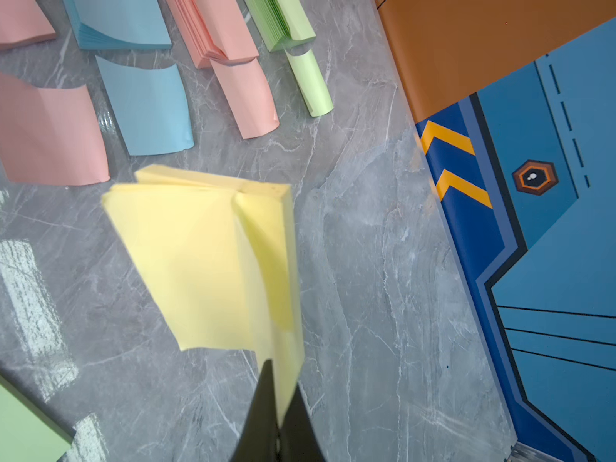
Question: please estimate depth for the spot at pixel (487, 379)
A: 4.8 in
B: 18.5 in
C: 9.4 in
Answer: B

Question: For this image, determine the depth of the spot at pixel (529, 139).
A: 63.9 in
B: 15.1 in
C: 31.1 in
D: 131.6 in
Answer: B

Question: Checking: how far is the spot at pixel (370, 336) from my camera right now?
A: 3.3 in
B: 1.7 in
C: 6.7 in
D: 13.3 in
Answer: D

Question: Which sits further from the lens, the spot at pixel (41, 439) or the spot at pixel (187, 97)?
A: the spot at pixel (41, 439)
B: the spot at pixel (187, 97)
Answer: B

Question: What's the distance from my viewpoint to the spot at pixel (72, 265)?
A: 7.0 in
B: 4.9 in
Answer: A

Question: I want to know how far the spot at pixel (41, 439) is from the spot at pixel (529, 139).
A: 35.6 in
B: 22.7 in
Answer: B

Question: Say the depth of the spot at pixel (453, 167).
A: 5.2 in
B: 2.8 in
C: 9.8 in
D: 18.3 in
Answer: D

